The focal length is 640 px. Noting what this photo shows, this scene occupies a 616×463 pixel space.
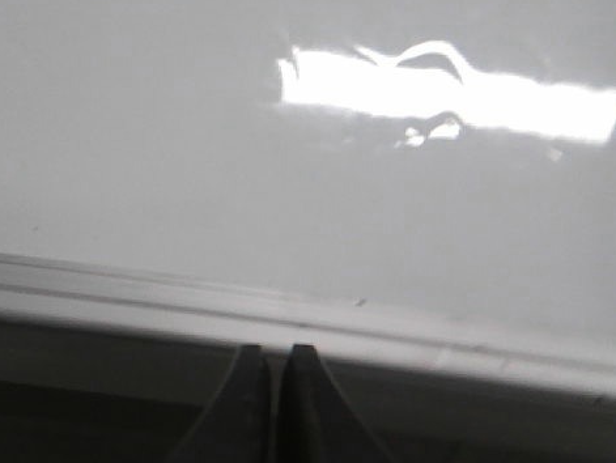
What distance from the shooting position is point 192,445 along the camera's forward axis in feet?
0.26

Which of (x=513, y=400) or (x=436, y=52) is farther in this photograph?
(x=436, y=52)

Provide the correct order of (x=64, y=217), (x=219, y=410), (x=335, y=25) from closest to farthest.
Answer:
(x=219, y=410) < (x=64, y=217) < (x=335, y=25)

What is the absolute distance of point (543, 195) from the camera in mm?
229

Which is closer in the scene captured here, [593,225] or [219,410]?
[219,410]

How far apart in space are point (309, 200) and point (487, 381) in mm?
79

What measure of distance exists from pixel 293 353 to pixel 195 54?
0.480 feet

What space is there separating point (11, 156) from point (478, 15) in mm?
170

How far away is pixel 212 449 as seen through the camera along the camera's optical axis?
0.08 metres

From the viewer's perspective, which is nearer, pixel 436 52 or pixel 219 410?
pixel 219 410

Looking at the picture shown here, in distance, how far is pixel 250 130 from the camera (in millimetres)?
220

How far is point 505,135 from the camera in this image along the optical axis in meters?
0.23

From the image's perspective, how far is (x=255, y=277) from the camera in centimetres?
20.9

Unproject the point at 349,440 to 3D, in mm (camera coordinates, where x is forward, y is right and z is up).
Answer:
(83, 5, -26)

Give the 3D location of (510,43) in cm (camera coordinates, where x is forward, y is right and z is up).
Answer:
(23.7, 7.3, 6.8)

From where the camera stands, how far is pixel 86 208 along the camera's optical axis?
0.21 m

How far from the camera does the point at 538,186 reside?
0.23 m

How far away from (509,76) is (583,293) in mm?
80

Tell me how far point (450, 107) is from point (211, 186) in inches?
3.54

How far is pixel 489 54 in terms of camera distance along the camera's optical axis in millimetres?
236

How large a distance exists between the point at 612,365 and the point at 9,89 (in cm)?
21.8

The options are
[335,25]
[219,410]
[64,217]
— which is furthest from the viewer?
[335,25]

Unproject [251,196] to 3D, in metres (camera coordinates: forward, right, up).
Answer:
(0.215, -0.019, 0.012)
